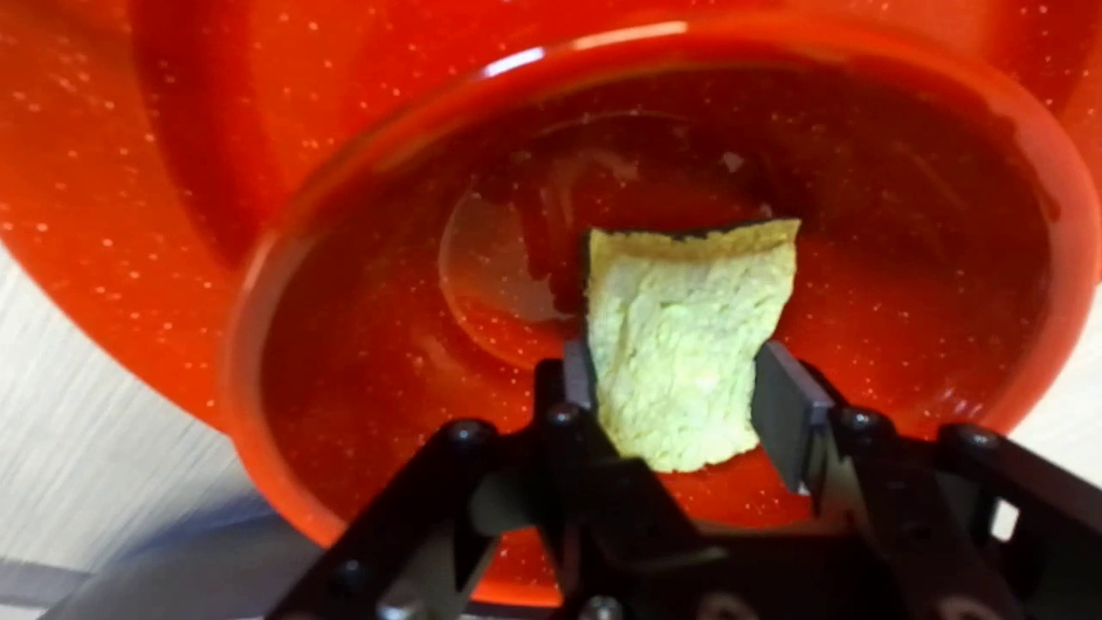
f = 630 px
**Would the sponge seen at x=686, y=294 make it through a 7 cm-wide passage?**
Yes.

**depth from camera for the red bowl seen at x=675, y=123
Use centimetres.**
It's roughly 15.1 cm from the lens.

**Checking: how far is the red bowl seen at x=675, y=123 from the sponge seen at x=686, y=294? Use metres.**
Just about 0.041 m.

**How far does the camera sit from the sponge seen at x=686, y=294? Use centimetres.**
About 15.7 cm.

